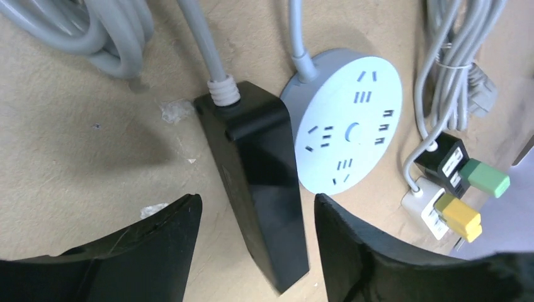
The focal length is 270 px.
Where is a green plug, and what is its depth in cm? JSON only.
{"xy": [486, 178], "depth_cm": 32.7}
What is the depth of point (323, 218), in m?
0.125
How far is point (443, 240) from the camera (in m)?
0.590
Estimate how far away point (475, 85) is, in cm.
25.0
